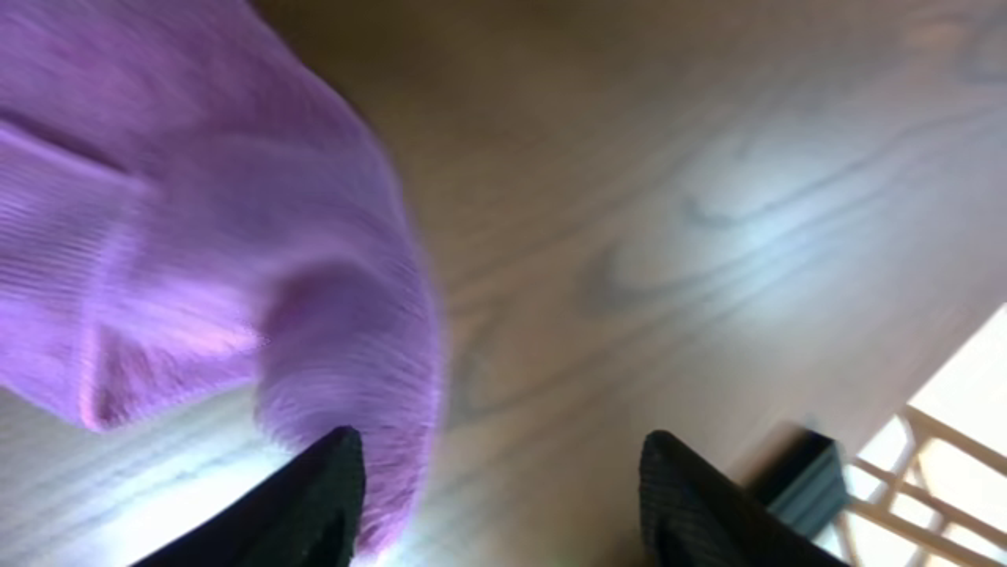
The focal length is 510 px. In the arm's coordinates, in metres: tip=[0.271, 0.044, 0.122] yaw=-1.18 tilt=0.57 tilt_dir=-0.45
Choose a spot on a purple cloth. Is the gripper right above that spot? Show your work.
Purple cloth: at (211, 268)
Spot straight below the gripper: (364, 346)
Gap right in the image ≈ -0.055 m
Gap up in the image ≈ 0.034 m
Image right, in the arm's axes = (cos(yaw), sin(yaw)) = (cos(-1.18), sin(-1.18)) = (0.381, -0.925)
Image up, in the arm's axes = (-sin(yaw), cos(yaw)) = (0.925, 0.381)
Move = gap right * image right + gap up * image up = -0.055 * (0.381, -0.925) + 0.034 * (0.925, 0.381) = (0.010, 0.064) m
New position = tip + move = (0.271, 0.044) + (0.010, 0.064) = (0.281, 0.108) m
Distance to move = sqrt(0.010^2 + 0.064^2) = 0.065 m
Lined up (within 0.02 m)? 0.065 >= 0.02, so no
